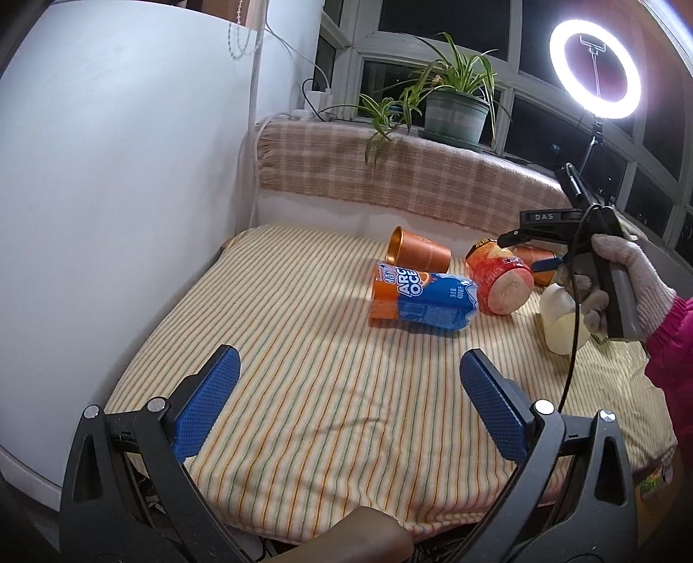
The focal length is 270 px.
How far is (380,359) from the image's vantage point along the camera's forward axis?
257 millimetres

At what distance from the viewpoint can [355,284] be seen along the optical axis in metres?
0.359

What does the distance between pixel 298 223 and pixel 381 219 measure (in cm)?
16.0

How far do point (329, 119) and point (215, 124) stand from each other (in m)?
0.341

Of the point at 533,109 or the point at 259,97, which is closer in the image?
the point at 259,97

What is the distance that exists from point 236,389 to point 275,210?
376mm

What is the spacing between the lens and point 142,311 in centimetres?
27.4

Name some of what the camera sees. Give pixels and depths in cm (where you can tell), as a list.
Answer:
- white wall (108, 173)
- white cup (561, 321): 25.5 cm
- ring light (596, 80)
- striped cloth (303, 390): 21.7 cm
- potted plant (455, 113): 41.6 cm
- plaid-covered ledge (412, 182): 42.2 cm

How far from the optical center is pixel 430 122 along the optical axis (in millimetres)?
461

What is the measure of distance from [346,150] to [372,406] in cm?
38.1

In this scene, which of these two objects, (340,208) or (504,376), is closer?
(504,376)

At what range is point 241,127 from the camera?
0.398m

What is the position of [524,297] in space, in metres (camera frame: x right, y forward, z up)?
(0.248, 0.314, -0.033)

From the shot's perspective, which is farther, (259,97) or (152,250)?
(259,97)

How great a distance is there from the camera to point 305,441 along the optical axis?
0.575 feet

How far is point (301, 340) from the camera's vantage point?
0.265 metres

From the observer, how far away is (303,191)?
47.0cm

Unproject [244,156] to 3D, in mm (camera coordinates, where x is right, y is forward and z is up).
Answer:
(-190, 435, 216)
